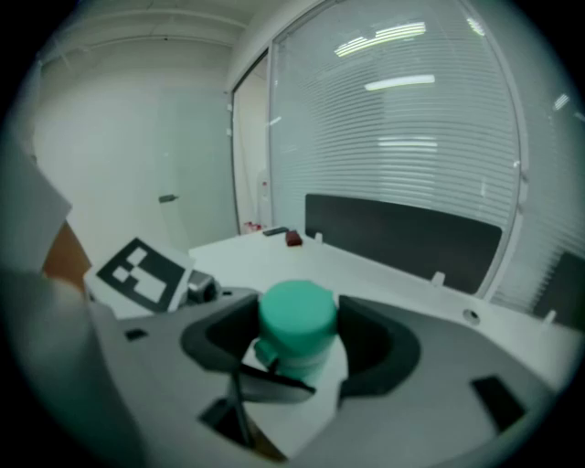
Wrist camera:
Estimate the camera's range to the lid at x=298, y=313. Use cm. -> About 8.0 cm from the camera.
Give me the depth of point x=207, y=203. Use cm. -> About 150.7 cm.
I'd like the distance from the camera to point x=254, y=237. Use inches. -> 32.0 in from the camera.
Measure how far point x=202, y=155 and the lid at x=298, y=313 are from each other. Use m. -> Close to 1.897 m.
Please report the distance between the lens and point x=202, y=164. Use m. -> Estimated at 1.357 m.
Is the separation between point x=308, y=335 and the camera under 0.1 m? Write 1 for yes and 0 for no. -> 1
